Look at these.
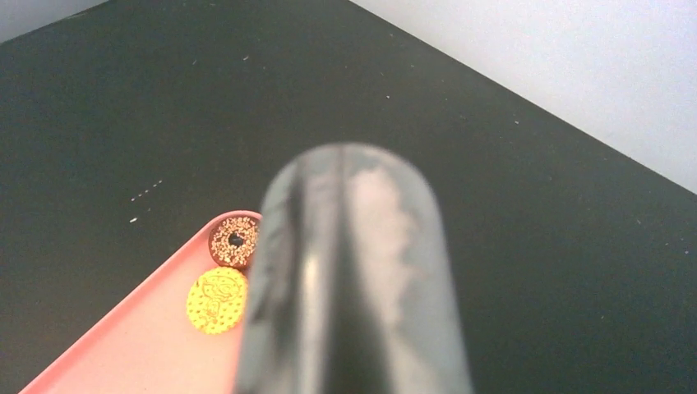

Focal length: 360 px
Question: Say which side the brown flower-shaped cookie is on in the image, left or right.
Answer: left

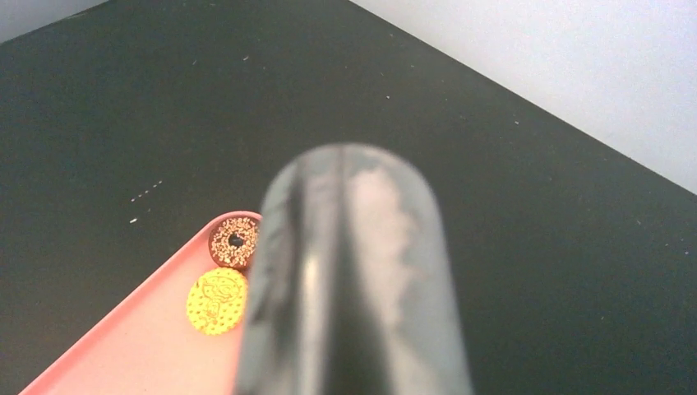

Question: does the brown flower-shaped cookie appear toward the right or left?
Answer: left

